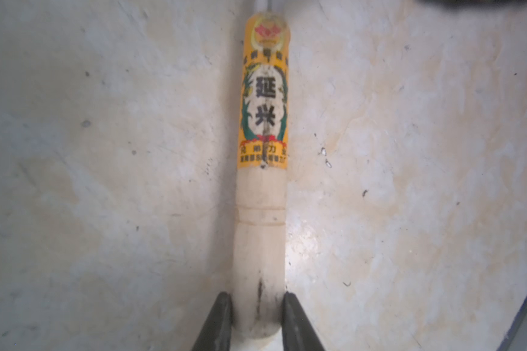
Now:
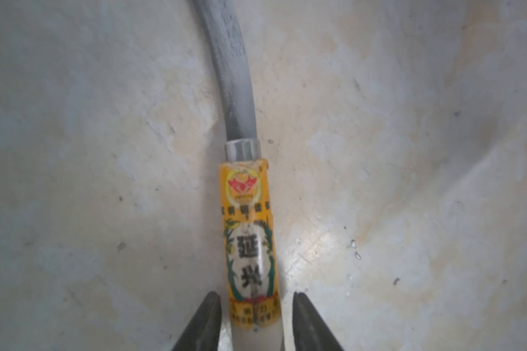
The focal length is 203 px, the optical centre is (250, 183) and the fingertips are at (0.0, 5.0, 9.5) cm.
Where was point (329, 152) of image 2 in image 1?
[297, 61]
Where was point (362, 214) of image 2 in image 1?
[330, 124]
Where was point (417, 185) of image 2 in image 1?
[378, 105]
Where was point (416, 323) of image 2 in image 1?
[385, 236]
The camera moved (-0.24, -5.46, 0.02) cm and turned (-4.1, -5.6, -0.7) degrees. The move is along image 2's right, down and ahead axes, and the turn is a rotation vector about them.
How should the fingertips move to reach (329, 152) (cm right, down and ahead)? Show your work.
Same point in image 1: (297, 61)
Lens distortion: small
With the camera's turn undone = (297, 61) rotated by (4.1, 5.6, 0.7) degrees = (323, 37)
Disparity in y = 37 - 152 = -115 px
Pixels from centre = 37 - 183 = -146 px
Depth = (focal length × move down - pixels from centre × move ahead) / disparity = (203 × (-5.46) - (-146) × 0.02) / (-115) = (-1108.38 - (-2.92)) / (-115) = -1105.46 / (-115) = 9.6 cm
Right of the camera = (x - centre x) × depth / focal length = (329 - 250) × 9.6 / 203 = 3.7 cm
Down from the camera = (y - centre y) × depth / focal length = (152 - 183) × 9.6 / 203 = -1.5 cm
Offset = (right, down, depth) - fingertips = (3.7, -1.5, 9.6) - (0.0, 5.0, 9.5) = (3.7, -6.5, 0.1) cm
Would the fingertips close on that exact spot? no
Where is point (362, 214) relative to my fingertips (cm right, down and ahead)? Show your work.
Same point in image 1: (330, 124)
Lens distortion: small
With the camera's turn undone = (330, 124) rotated by (4.1, 5.6, 0.7) degrees = (357, 106)
Disparity in y = 106 - 214 = -108 px
Pixels from centre = 106 - 183 = -77 px
Depth = (focal length × move down - pixels from centre × move ahead) / disparity = (203 × (-5.46) - (-77) × 0.02) / (-108) = (-1108.38 - (-1.54)) / (-108) = -1106.84 / (-108) = 10.2 cm
Right of the camera ≈ 5.6 cm
Down from the camera ≈ 1.4 cm
Offset = (right, down, depth) - fingertips = (5.6, 1.4, 10.2) - (0.0, 5.0, 9.5) = (5.6, -3.6, 0.7) cm
Would the fingertips close on that exact spot? no
